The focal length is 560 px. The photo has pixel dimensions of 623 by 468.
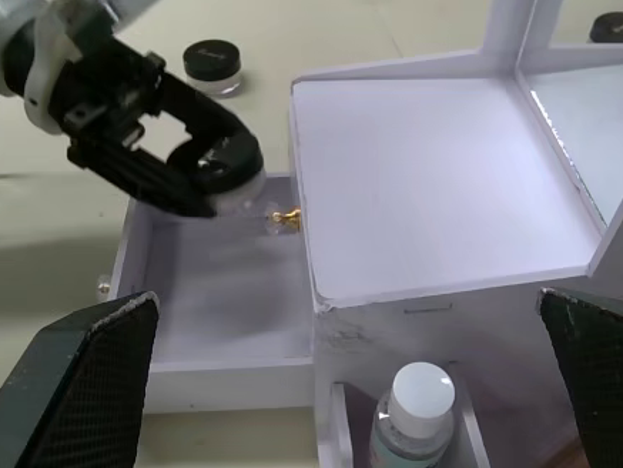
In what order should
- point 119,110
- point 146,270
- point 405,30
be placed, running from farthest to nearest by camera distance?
point 405,30 → point 146,270 → point 119,110

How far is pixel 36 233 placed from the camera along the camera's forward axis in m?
0.41

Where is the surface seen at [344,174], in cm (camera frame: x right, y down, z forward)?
(1.6, -2.9, 27.4)

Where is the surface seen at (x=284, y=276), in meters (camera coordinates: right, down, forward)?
(-0.018, 0.027, 0.363)

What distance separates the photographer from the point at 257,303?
350mm

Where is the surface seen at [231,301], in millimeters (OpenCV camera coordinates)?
(-50, 42, 351)

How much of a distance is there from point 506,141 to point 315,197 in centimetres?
10.7

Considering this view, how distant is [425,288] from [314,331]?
4.9 cm

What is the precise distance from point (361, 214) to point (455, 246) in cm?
4.4

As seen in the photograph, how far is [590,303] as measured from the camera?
0.09 metres

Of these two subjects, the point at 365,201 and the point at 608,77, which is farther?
the point at 608,77

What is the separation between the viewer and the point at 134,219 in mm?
344

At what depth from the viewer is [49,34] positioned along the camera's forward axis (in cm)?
26.3

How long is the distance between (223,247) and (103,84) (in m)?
0.13

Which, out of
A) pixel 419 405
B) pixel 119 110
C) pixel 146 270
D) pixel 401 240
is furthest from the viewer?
pixel 146 270

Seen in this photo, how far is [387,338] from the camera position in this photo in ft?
0.78

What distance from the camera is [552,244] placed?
0.24 metres

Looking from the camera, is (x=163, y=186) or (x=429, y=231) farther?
(x=163, y=186)

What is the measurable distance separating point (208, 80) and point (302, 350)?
0.30 meters

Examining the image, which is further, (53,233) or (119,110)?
(53,233)

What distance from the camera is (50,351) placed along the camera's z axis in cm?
7.1

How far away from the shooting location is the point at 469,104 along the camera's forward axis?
0.32 m

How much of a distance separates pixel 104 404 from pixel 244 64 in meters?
0.52
